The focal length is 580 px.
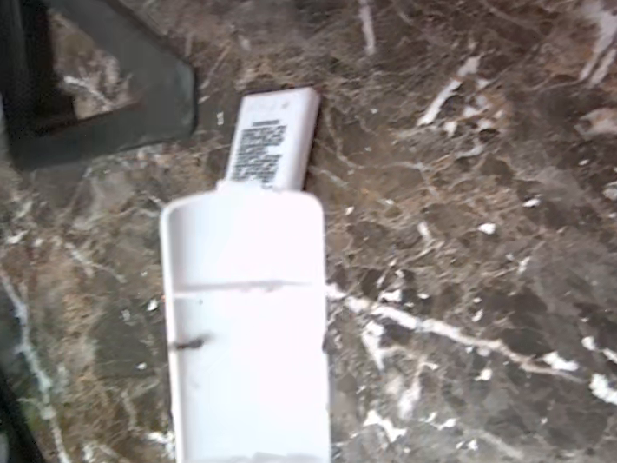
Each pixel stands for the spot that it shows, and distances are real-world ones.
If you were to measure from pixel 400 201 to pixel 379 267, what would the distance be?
0.032 m

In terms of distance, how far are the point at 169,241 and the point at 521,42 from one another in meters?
0.241

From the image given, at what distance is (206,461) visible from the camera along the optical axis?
93 millimetres

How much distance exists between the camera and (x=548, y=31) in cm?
27.8

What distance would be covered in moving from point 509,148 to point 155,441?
245 millimetres

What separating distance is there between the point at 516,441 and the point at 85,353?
0.285m

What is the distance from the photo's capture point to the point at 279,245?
0.091 meters

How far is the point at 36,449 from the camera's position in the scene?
395 mm

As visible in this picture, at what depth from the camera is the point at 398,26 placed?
32.4cm

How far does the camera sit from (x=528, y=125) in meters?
0.271

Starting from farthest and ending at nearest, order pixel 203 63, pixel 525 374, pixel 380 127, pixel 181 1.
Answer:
pixel 181 1 → pixel 203 63 → pixel 380 127 → pixel 525 374

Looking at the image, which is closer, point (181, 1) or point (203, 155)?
point (203, 155)

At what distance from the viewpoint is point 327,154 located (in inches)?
12.89

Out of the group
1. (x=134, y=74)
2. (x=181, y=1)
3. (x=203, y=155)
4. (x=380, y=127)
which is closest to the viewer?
(x=134, y=74)

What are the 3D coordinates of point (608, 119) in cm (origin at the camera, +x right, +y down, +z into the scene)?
(12.1, -4.2, 25.4)

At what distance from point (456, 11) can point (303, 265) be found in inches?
9.93

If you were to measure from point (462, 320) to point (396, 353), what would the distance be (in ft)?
0.108

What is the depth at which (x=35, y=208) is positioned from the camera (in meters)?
0.479

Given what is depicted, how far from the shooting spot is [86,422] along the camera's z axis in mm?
375

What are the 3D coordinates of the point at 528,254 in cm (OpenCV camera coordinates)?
(9.0, 1.0, 25.5)

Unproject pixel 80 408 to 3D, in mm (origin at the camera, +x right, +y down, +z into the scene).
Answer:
(-157, 113, 381)

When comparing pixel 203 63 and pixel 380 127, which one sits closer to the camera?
pixel 380 127
